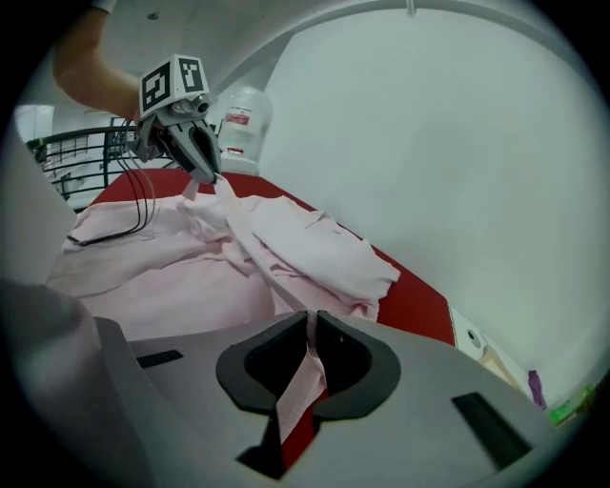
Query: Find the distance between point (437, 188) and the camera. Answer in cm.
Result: 34.7
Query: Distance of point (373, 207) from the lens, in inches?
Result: 19.4
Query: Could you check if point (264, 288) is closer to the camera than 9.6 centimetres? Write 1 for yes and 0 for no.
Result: 0
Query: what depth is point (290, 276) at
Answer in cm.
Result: 21.3
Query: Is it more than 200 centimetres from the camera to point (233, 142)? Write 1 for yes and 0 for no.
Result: 0
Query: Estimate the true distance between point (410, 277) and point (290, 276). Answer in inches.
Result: 14.9
